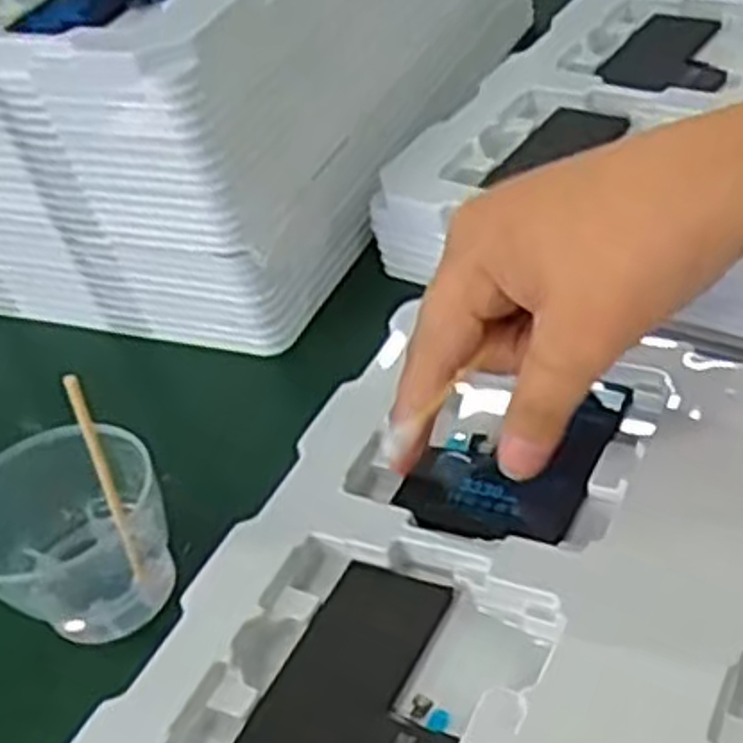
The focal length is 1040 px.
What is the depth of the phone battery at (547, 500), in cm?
35.8
